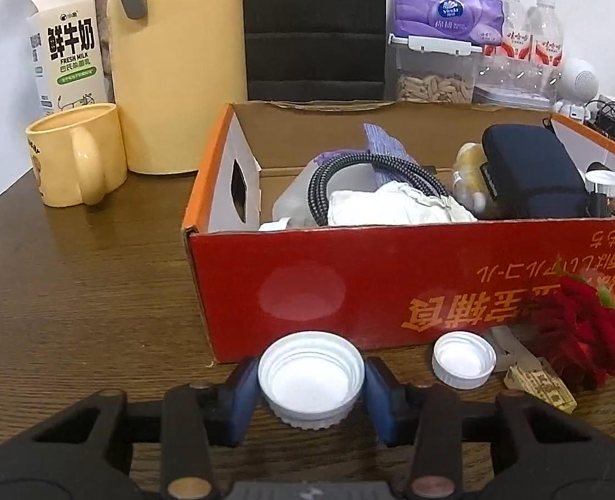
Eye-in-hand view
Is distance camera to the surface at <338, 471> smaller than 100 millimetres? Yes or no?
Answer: No.
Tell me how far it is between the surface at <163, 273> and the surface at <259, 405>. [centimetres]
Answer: I get 12.2 centimetres.
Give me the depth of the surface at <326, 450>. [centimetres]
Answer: About 14.9 centimetres.
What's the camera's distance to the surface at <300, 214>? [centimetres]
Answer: I'd say 23.2 centimetres.
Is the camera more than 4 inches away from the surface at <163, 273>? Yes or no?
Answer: Yes.
